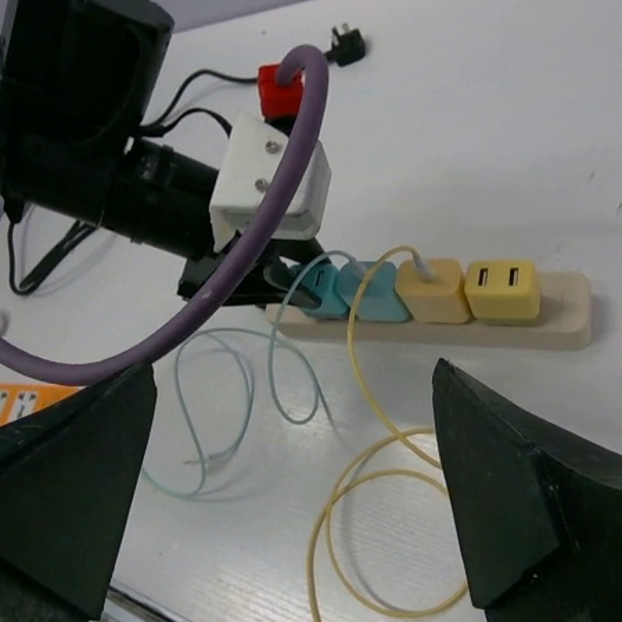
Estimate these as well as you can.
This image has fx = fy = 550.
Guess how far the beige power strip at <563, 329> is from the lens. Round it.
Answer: 0.35m
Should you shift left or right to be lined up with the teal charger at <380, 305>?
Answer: Right
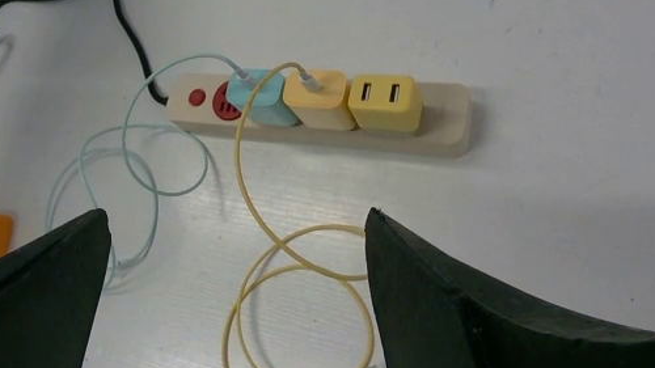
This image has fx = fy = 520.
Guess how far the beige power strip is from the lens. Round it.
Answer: 0.44m
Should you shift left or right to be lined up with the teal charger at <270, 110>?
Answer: Right
